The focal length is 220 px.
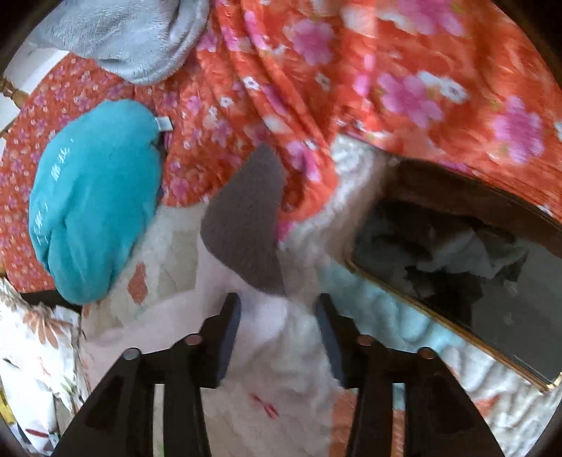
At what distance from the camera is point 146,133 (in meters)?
0.206

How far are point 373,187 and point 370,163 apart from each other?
17 millimetres

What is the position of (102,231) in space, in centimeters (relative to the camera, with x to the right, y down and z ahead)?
(-21.6, -1.2, 20.1)

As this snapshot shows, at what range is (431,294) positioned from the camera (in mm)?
83

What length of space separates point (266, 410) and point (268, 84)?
0.215m

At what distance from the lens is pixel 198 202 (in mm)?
224

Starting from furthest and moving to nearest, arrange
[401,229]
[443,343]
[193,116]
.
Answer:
[193,116] > [401,229] > [443,343]

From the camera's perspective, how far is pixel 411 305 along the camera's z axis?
8.7 cm

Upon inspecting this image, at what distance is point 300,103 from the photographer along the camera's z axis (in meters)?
0.113

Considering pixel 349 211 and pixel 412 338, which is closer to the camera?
pixel 412 338

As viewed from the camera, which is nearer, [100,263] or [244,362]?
[244,362]

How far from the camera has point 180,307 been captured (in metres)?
0.178

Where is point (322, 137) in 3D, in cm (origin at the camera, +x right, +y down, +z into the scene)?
(2.7, -6.2, 11.7)

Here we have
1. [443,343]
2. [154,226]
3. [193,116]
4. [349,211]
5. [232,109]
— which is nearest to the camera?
[443,343]

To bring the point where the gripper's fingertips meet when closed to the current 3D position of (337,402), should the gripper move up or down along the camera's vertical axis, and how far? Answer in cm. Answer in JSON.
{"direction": "down", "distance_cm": 5.3}

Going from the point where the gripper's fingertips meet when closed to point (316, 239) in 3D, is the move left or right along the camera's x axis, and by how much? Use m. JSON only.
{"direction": "right", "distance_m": 0.023}

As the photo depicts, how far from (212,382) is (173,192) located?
233 mm

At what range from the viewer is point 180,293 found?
0.188 metres

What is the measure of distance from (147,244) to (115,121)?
0.562 ft

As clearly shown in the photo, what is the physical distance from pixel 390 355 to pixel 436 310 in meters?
0.038

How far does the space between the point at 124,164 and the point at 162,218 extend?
87 millimetres

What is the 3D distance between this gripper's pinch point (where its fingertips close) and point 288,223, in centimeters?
5.0

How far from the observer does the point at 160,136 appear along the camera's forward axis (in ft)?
0.755

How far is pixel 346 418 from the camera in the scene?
0.086 m

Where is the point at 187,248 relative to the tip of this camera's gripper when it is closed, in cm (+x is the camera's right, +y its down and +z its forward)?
(-9.3, -2.9, 7.5)

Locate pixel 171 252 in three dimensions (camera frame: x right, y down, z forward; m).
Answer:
(-0.116, 0.012, 0.216)
